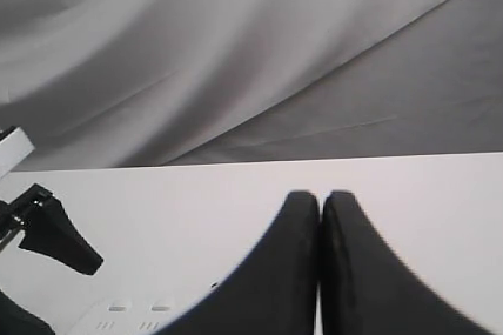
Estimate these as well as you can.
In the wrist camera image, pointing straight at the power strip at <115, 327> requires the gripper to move down.
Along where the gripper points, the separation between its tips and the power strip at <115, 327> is 0.28m.
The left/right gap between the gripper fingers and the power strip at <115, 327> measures 0.16m to the left.
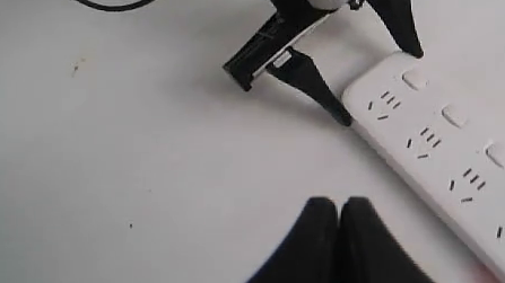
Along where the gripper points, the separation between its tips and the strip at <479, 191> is 0.23m.
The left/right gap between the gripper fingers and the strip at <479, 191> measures 0.10m to the right.
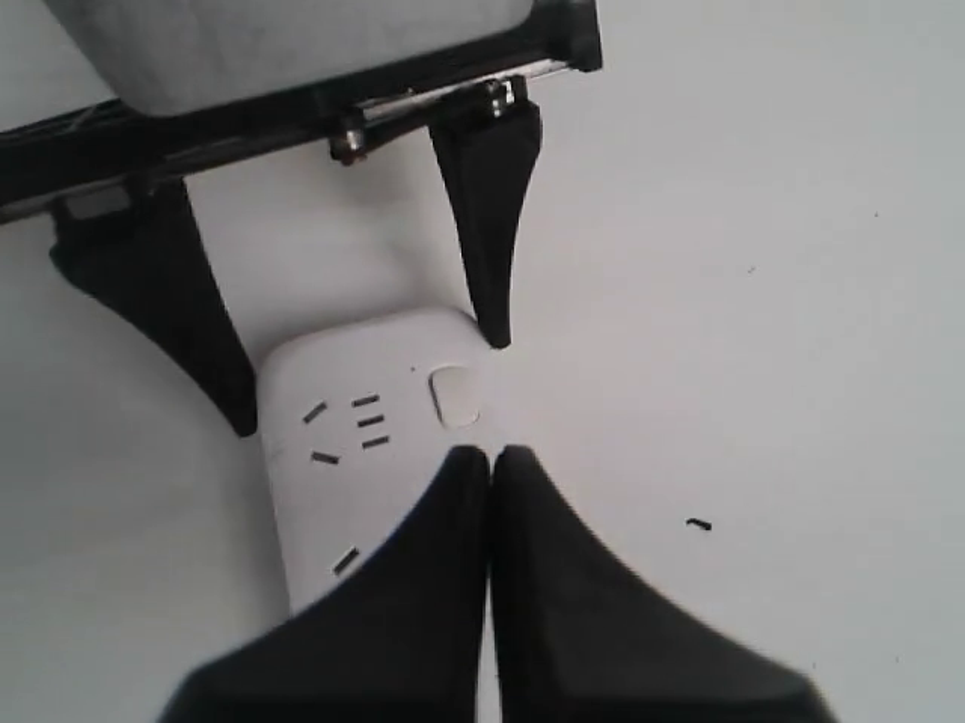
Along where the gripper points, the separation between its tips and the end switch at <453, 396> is 0.10m.
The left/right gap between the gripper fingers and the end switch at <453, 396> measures 0.01m to the left.
